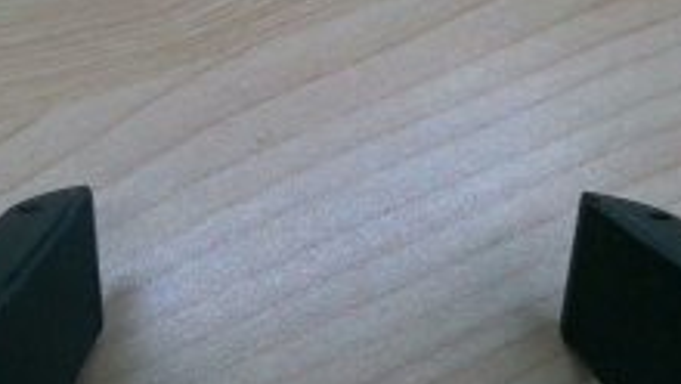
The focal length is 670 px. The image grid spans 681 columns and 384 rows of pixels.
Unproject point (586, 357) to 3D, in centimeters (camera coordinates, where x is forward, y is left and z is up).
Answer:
(10.4, -3.6, -2.5)

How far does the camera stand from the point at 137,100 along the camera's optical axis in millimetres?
122

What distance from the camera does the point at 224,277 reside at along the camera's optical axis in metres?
0.108

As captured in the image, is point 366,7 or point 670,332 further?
point 366,7

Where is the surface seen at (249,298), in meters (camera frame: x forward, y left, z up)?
(0.106, 0.015, -0.017)

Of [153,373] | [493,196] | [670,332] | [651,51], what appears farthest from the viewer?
[651,51]

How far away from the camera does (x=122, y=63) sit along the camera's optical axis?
12.6 cm

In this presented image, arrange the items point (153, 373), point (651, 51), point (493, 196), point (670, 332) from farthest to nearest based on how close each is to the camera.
point (651, 51), point (493, 196), point (153, 373), point (670, 332)

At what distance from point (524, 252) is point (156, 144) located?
6.6 centimetres

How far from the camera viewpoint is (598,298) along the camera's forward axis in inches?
3.35

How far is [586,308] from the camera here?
0.323 feet

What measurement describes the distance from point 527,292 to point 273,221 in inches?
1.69

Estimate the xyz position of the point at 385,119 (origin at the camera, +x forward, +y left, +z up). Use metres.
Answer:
(0.126, -0.008, 0.013)

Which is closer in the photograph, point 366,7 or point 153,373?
point 153,373

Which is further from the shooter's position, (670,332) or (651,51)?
(651,51)

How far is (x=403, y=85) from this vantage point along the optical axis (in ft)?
0.427

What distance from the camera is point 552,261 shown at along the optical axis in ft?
0.378

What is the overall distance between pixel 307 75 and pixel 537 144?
0.044 m

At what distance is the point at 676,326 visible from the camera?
0.072 metres

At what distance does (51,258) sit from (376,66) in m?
0.076

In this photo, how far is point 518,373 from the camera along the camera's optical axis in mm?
105

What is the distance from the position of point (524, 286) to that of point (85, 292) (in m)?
0.069

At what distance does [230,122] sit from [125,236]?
0.094 ft
